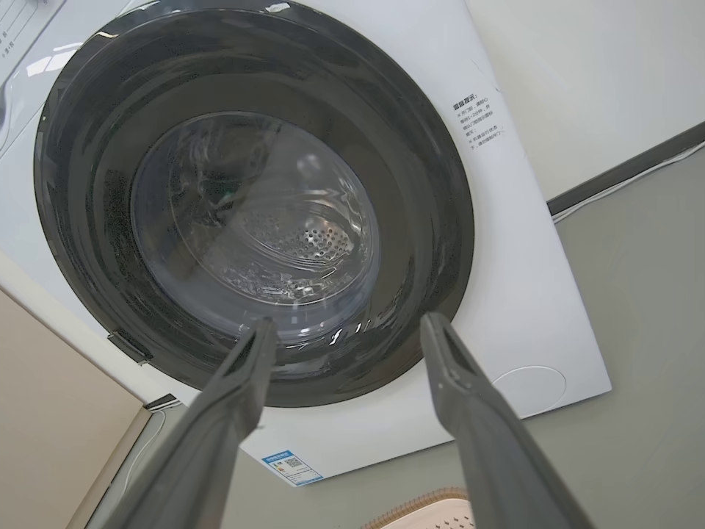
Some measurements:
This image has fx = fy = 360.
the depth at pixel (312,364)? Give it in centimeters. Round it. Just the number. Answer: 49
Estimate, in the real 3D scene, the distance from pixel (137,303) to pixel (51,461). Give it in centimeters. Round it. Just the number. Answer: 113
Please determine how far apart pixel (312,364) and pixel (84,511) are. Give it in centimeters. Round it. Just the number. Answer: 130
What's the depth to pixel (611,403)? Give it in centimeters. Round it. Just the number. Answer: 52
How far away from the viewer does pixel (305,128) sit? Give it in centimeters. Round it. Just the number. Answer: 37
What's the distance from my viewpoint to pixel (137,303)? Give it in centimeters. Round it. Just the number. Answer: 49
